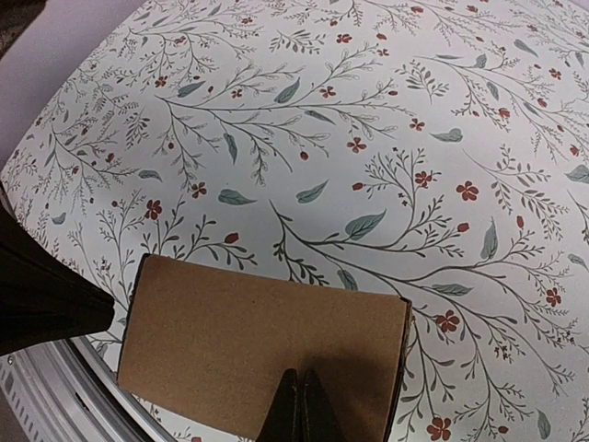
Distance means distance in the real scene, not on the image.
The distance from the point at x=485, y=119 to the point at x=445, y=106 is 3.7 cm.
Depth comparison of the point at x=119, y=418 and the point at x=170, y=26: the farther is the point at x=170, y=26.
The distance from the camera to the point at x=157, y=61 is 33.3 cm.
